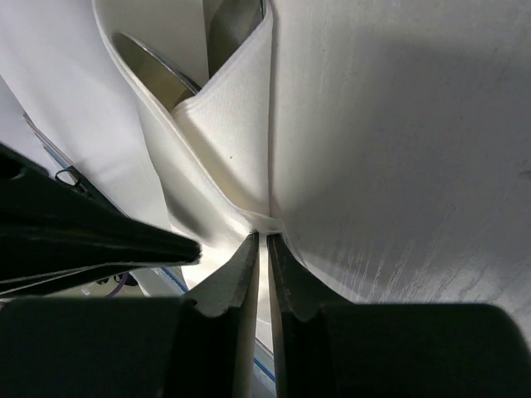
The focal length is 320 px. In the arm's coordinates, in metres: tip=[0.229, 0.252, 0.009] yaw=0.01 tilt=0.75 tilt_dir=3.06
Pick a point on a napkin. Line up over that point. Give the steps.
Napkin: at (236, 137)
Spot straight below the gripper: (264, 237)
Error right in the picture ≈ -0.013 m
Error up in the picture ≈ 0.050 m
Picture right, in the arm's axes = (cos(yaw), sin(yaw)) = (cos(0.01), sin(0.01)) = (1.000, 0.010)
Picture up, in the arm's axes = (-sin(yaw), cos(yaw)) = (-0.010, 1.000)
Move = error right · picture right + error up · picture up = -0.013 · (1.000, 0.010) + 0.050 · (-0.010, 1.000) = (-0.013, 0.050) m
Target = tip + move = (0.229, 0.252) + (-0.013, 0.050) = (0.216, 0.302) m
Length of the move = √((-0.013)² + 0.050²) = 0.052 m
Already lined up (within 0.02 m)? 0.052 ≥ 0.02, so no
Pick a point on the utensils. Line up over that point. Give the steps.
Utensils: at (153, 70)
Spot straight below the gripper: (264, 237)
Error right in the picture ≈ -0.047 m
Error up in the picture ≈ 0.067 m
Picture right, in the arm's axes = (cos(yaw), sin(yaw)) = (cos(0.01), sin(0.01)) = (1.000, 0.010)
Picture up, in the arm's axes = (-sin(yaw), cos(yaw)) = (-0.010, 1.000)
Move = error right · picture right + error up · picture up = -0.047 · (1.000, 0.010) + 0.067 · (-0.010, 1.000) = (-0.048, 0.067) m
Target = tip + move = (0.229, 0.252) + (-0.048, 0.067) = (0.181, 0.319) m
Length of the move = √((-0.048)² + 0.067²) = 0.082 m
Already lined up (within 0.02 m)? 0.082 ≥ 0.02, so no
